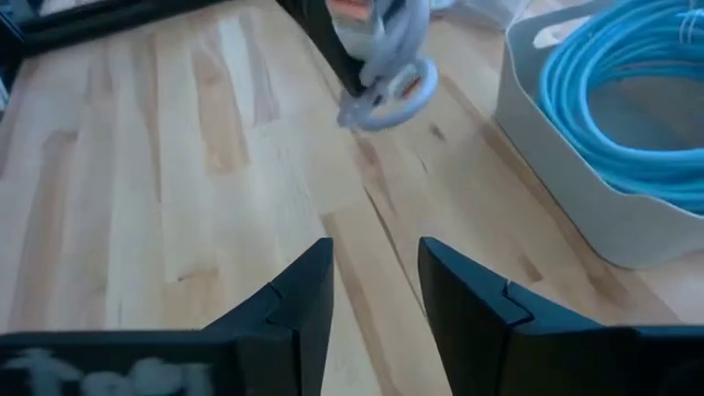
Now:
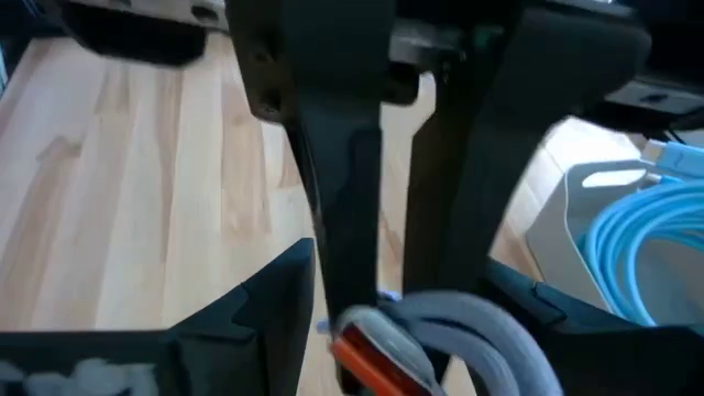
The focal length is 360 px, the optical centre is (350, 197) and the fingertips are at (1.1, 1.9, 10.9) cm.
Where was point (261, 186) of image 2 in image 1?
[237, 130]
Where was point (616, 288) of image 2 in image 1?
[574, 125]
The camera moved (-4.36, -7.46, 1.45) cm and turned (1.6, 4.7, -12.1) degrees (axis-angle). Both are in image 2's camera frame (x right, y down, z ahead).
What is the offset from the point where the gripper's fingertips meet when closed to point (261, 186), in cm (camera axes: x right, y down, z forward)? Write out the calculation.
Match in image 1: (237, 130)
Lens distortion: small
With the camera's turn undone = (237, 130) rotated by (-1.6, -4.7, 12.1) degrees = (221, 113)
Shift in y = 113 − 186 = -73 px
Pixels from centre = 113 − 197 = -84 px
Depth = (focal length × move down − pixels from centre × move ahead) / shift = (360 × (-7.46) − (-84) × 1.45) / (-73) = (-2685.6 − (-121.8)) / (-73) = -2563.8 / (-73) = 35.1 cm
Right of the camera = (x − centre x) × depth / focal length = (261 − 350) × 35.1 / 360 = -8.7 cm
Down from the camera = (y − centre y) × depth / focal length = (186 − 197) × 35.1 / 360 = -1.1 cm
Offset = (right, down, depth) − fingertips = (-8.7, -1.1, 35.1) − (1.1, 1.9, 10.9) = (-9.8, -3.0, 24.2) cm
Would the fingertips close on that exact spot? no
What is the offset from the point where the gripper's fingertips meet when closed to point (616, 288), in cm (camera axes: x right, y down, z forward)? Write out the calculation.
Match in image 1: (574, 125)
Lens distortion: small
With the camera's turn undone = (574, 125) rotated by (-1.6, -4.7, 12.1) degrees = (543, 181)
Shift in y = 181 − 288 = -107 px
Pixels from centre = 181 − 197 = -16 px
Depth = (focal length × move down − pixels from centre × move ahead) / shift = (360 × (-7.46) − (-16) × 1.45) / (-107) = (-2685.6 − (-23.2)) / (-107) = -2662.4 / (-107) = 24.9 cm
Right of the camera ≈ 18.7 cm
Down from the camera ≈ 6.4 cm
Offset = (right, down, depth) − fingertips = (18.7, 6.4, 24.9) − (1.1, 1.9, 10.9) = (17.6, 4.5, 14.0) cm
Would the fingertips close on that exact spot? no
